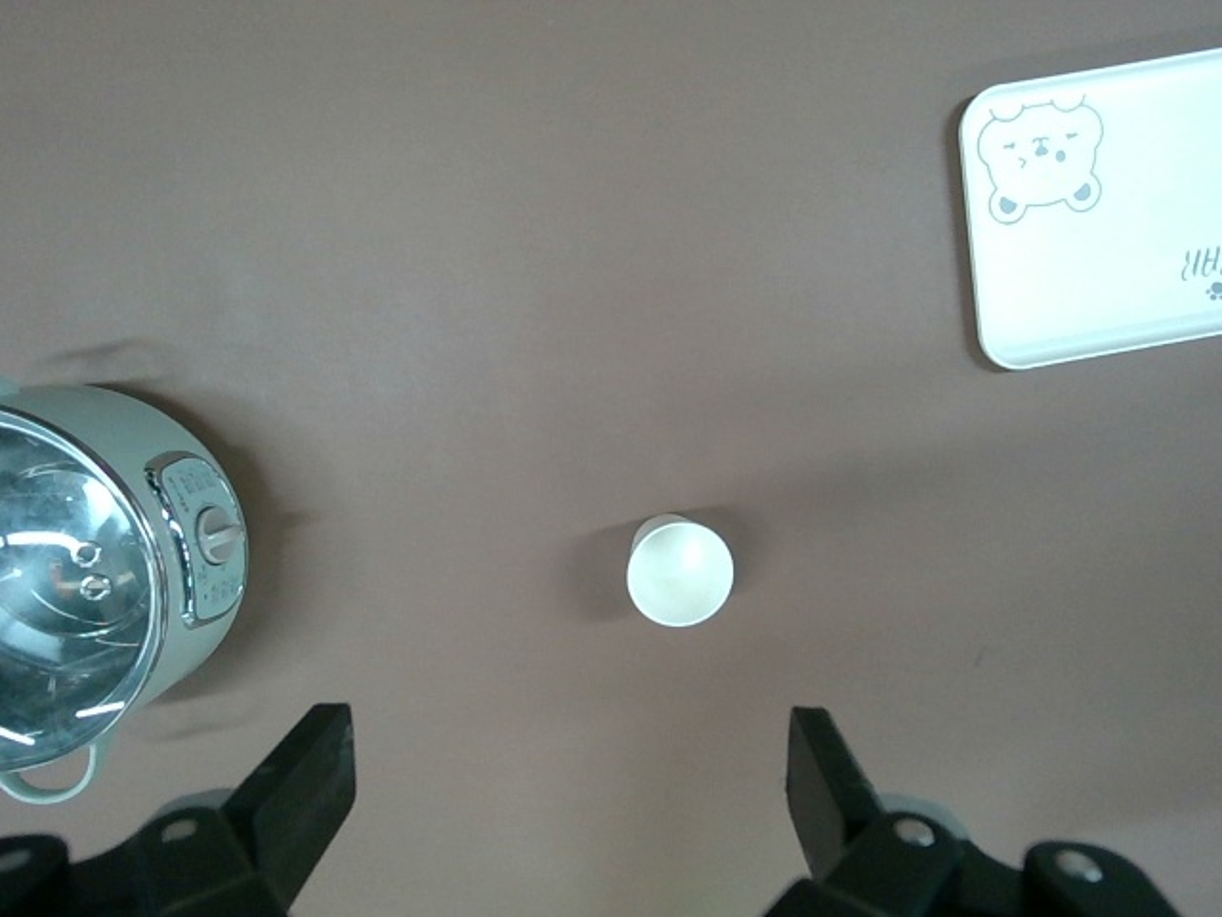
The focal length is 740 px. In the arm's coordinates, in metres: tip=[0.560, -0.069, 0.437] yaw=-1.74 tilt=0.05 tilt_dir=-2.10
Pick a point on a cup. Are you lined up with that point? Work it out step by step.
Cup: at (678, 570)
Going straight down, the gripper lands at: (579, 486)
Error right in the picture ~ 0.071 m
Error up in the picture ~ -0.055 m
Picture right, in the arm's axes = (cos(yaw), sin(yaw)) = (cos(-1.74), sin(-1.74)) = (-0.168, -0.986)
Picture up, in the arm's axes = (-sin(yaw), cos(yaw)) = (0.986, -0.168)
Move = error right * picture right + error up * picture up = 0.071 * (-0.168, -0.986) + (-0.055) * (0.986, -0.168) = (-0.066, -0.061) m
Goal = tip + move = (0.560, -0.069) + (-0.066, -0.061) = (0.494, -0.130) m
Length of the move = sqrt((-0.066)**2 + (-0.061)**2) = 0.090 m
Lined up (within 0.02 m)? 0.090 >= 0.02, so no
